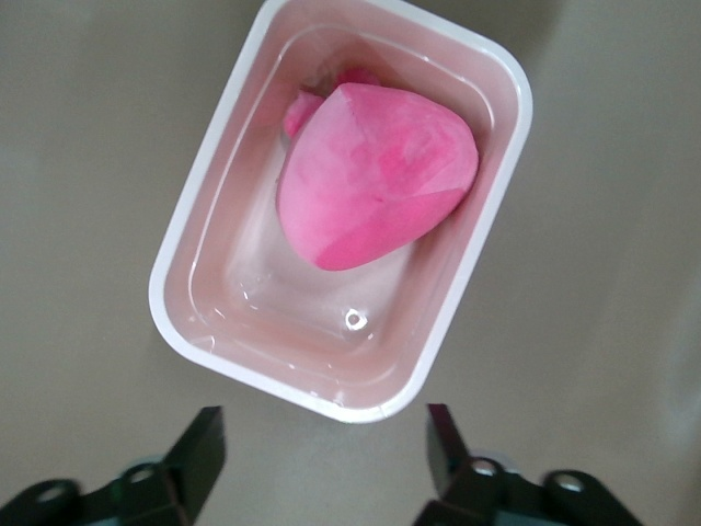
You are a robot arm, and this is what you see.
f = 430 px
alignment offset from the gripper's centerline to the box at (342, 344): Right 0.2 cm; down 6.0 cm
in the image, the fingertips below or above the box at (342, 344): Below
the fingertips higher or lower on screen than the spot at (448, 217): Lower
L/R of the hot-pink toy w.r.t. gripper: Right
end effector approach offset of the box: 28.9 cm
